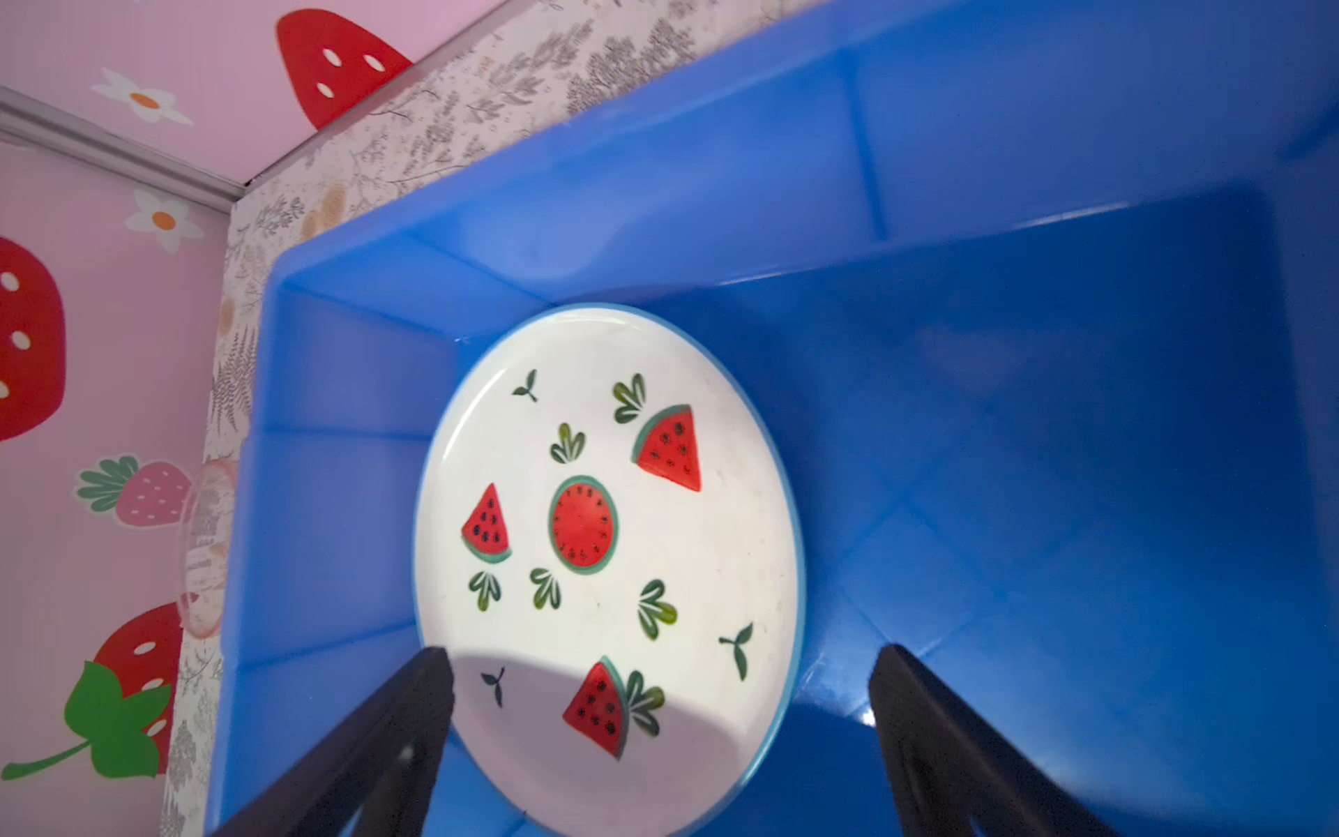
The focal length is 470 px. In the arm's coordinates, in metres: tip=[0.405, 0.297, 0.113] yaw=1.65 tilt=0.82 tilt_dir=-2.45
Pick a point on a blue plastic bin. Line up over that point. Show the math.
Blue plastic bin: pixel (983, 222)
Going straight down, the gripper lands at: (775, 604)
Offset right in the image: about 0.070 m
Offset up in the image: about 0.112 m
Image right, in the arm's axes = (cos(yaw), sin(yaw)) = (cos(1.65), sin(1.65)) = (-0.079, 0.997)
Image up, in the arm's axes = (-sin(yaw), cos(yaw)) = (-0.997, -0.079)
Move = offset right * image right + offset up * image up = 0.070 * (-0.079, 0.997) + 0.112 * (-0.997, -0.079) = (-0.117, 0.061) m
Target = tip + move = (0.405, 0.297) + (-0.117, 0.061) = (0.288, 0.358) m
Length of the move = sqrt((-0.117)^2 + 0.061^2) = 0.132 m
Already lined up (within 0.02 m)? 0.132 >= 0.02, so no
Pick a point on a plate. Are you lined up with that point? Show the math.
Plate: pixel (611, 553)
Going straight down, the gripper lands at: (775, 604)
Offset right in the image: about -0.069 m
Offset up in the image: about 0.013 m
Image right, in the arm's axes = (cos(yaw), sin(yaw)) = (cos(1.65), sin(1.65)) = (-0.079, 0.997)
Image up, in the arm's axes = (-sin(yaw), cos(yaw)) = (-0.997, -0.079)
Move = offset right * image right + offset up * image up = -0.069 * (-0.079, 0.997) + 0.013 * (-0.997, -0.079) = (-0.008, -0.070) m
Target = tip + move = (0.405, 0.297) + (-0.008, -0.070) = (0.397, 0.227) m
Length of the move = sqrt((-0.008)^2 + (-0.070)^2) = 0.070 m
Lined up (within 0.02 m)? 0.070 >= 0.02, so no
